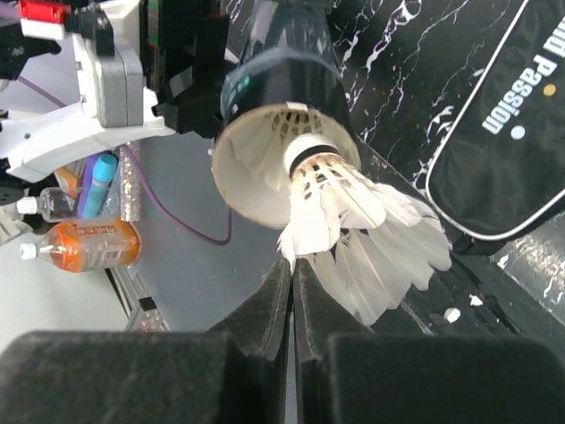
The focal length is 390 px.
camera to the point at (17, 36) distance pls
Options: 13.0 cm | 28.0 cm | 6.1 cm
28.0 cm
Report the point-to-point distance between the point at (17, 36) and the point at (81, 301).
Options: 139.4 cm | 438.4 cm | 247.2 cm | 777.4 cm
247.2 cm
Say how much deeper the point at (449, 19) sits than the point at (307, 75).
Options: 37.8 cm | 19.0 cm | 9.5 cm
19.0 cm
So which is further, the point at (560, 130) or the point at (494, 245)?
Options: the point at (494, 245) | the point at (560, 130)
the point at (494, 245)
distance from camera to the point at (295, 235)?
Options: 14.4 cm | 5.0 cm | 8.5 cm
14.4 cm
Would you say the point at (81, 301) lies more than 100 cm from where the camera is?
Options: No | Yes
Yes
